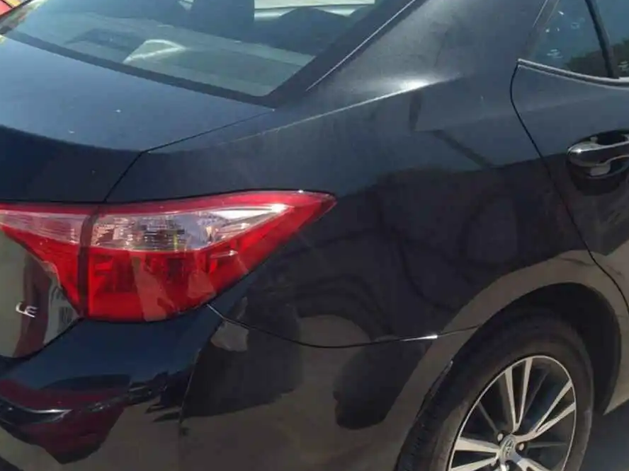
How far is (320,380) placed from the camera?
206 cm

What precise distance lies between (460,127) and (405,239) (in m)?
0.30

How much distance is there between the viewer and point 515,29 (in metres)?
2.43

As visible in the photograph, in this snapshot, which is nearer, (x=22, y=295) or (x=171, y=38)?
(x=22, y=295)

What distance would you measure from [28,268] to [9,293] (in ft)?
0.30

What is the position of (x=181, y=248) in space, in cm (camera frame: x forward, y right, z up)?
(193, -24, -2)

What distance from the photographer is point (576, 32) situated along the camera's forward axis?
8.41 feet

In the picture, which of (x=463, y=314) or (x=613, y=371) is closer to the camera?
(x=463, y=314)

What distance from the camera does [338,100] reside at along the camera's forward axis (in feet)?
7.05

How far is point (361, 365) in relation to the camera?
6.90ft

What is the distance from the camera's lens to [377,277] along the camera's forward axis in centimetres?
209

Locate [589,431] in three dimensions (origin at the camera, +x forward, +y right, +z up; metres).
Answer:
(2.75, 0.74, -0.52)

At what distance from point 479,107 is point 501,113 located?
0.20 ft

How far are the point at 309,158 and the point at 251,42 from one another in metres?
0.56

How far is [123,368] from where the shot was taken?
1962 mm

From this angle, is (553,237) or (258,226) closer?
(258,226)

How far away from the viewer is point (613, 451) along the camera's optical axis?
324cm

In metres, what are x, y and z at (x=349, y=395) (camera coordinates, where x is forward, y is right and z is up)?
(2.11, 0.07, -0.32)

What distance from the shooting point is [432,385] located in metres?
2.24

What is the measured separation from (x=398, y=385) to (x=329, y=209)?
41 centimetres

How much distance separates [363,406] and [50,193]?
0.74 meters
